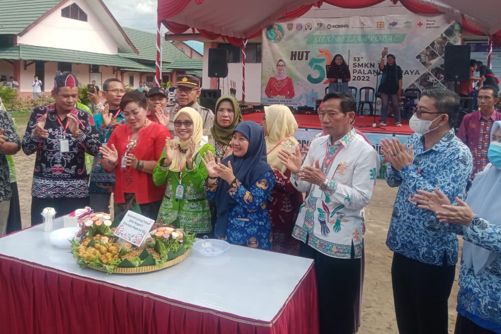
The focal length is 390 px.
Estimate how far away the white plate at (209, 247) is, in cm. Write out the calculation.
Edges: (192, 246), (229, 248)
Physical size ≈ 20.0 cm
Apparent size = √((229 − 192)² + (248 − 246)²) = 37 px
Depth = focal length × physical size ÷ apparent size = 390 × 20.0 ÷ 37 = 210.8 cm
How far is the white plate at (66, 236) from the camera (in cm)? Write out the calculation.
Edges: (49, 236), (75, 236)
Physical size ≈ 15.2 cm
Apparent size = 75 − 49 = 26 px
Depth = focal length × physical size ÷ apparent size = 390 × 15.2 ÷ 26 = 228.0 cm
